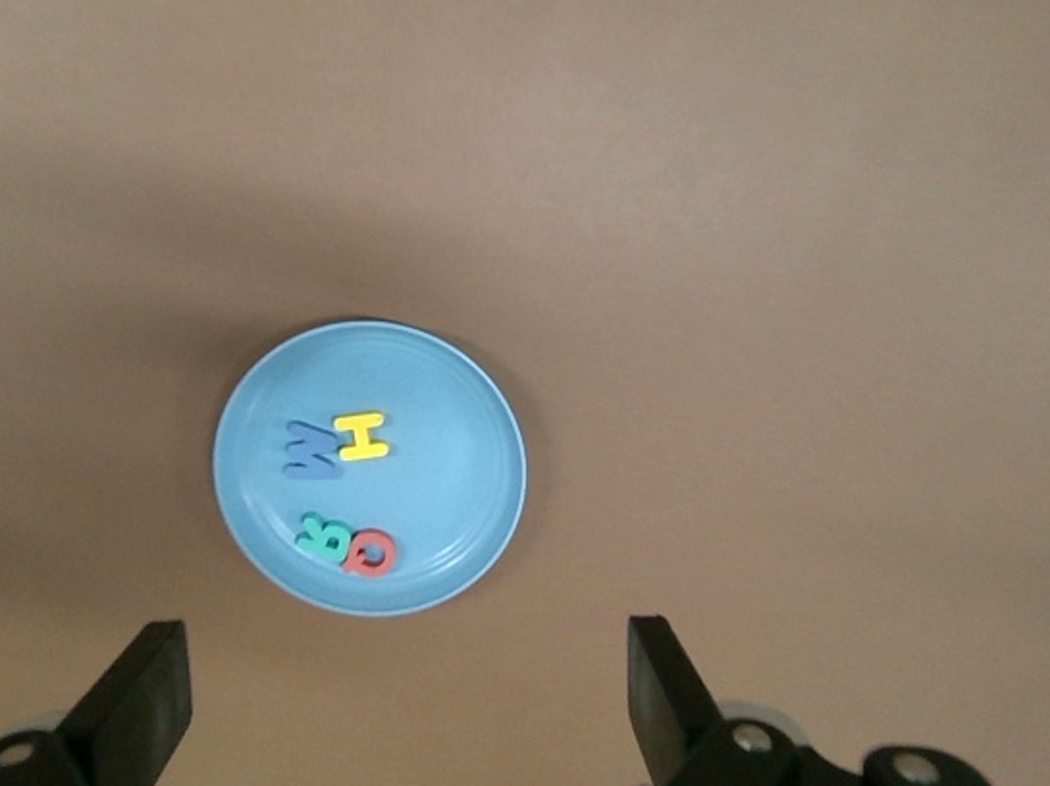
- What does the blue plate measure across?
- 19.7 centimeters
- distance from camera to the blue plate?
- 48.9 centimeters
